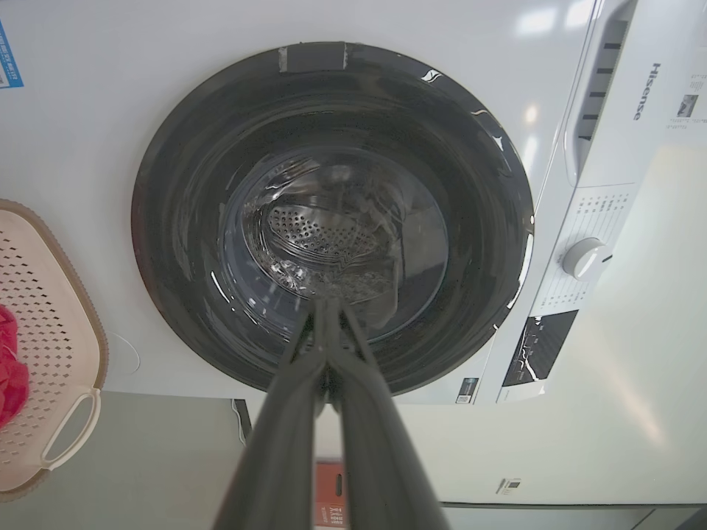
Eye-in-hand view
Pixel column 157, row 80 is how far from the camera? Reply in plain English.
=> Pixel column 157, row 80 is at a depth of 0.388 m.
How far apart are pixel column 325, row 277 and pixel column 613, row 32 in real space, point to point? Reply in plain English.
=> The distance of pixel column 325, row 277 from pixel column 613, row 32 is about 0.444 m.
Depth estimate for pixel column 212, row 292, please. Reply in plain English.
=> From the lens, pixel column 212, row 292 is about 0.522 m away.
